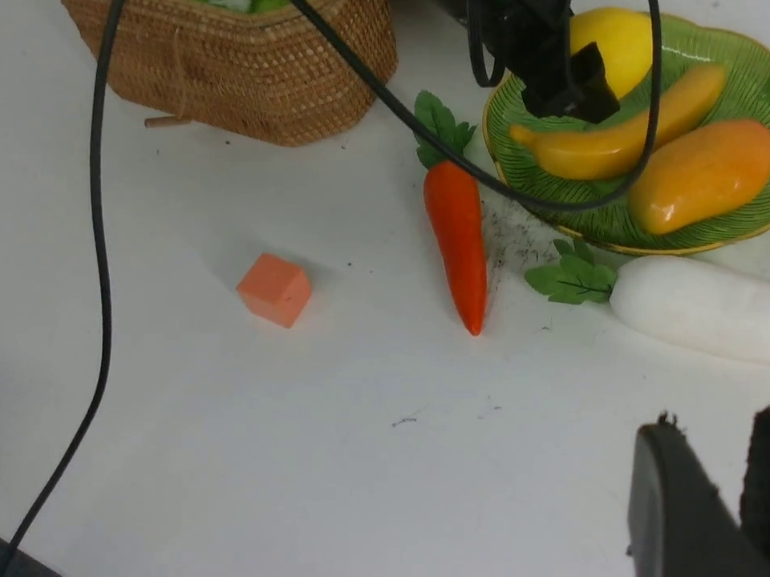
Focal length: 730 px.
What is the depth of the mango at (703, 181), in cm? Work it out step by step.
Physical size ≈ 6.1 cm
Edge pixels: (687, 135), (716, 216)
Apparent size = √((716 − 687)² + (216 − 135)²) = 86 px
Depth = focal length × physical size / apparent size = 730 × 6.1 / 86 = 51.8 cm
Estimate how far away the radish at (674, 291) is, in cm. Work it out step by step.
Physical size ≈ 5.7 cm
Edge pixels: (662, 340), (684, 257)
Apparent size = √((684 − 662)² + (340 − 257)²) = 86 px
Depth = focal length × physical size / apparent size = 730 × 5.7 / 86 = 48.4 cm
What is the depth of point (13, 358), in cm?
55.3
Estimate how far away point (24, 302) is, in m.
0.58
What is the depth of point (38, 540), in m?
0.48
